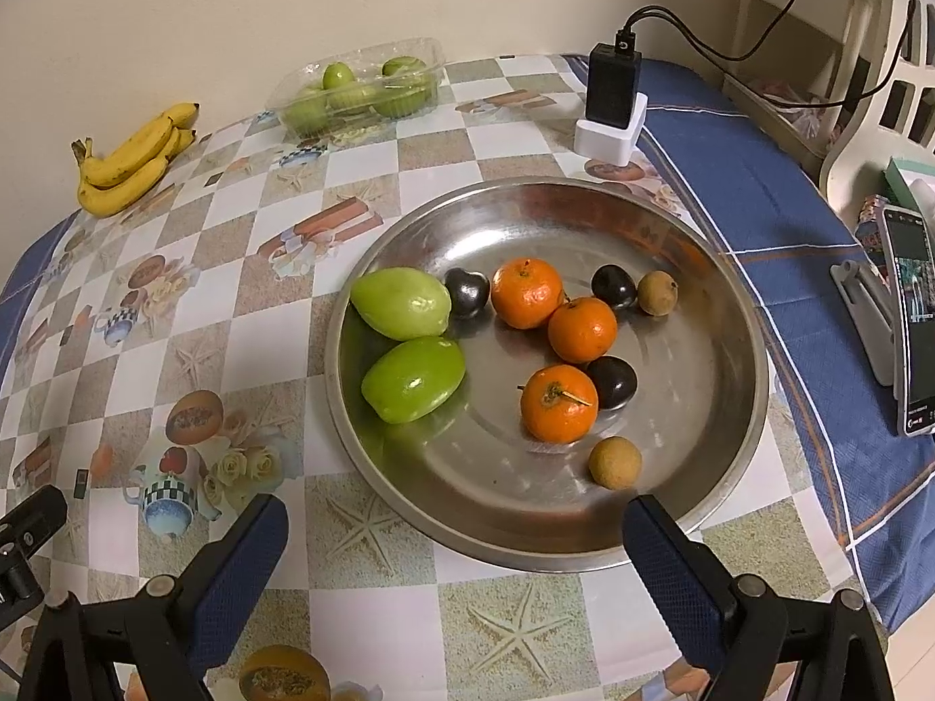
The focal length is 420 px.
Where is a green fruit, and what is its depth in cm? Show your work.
Pixel: (418, 376)
Edges: (374, 408), (457, 346)
Span in the image = √((457 − 374)² + (408 − 346)²) = 104 px
True span ≈ 5.1 cm
Depth = focal length × true span / span in the image = 420 × 5.1 / 104 = 20.6 cm
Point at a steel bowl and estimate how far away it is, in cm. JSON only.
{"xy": [467, 477], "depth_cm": 19.9}
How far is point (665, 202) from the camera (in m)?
0.268
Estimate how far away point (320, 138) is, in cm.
36.3
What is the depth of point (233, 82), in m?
0.391
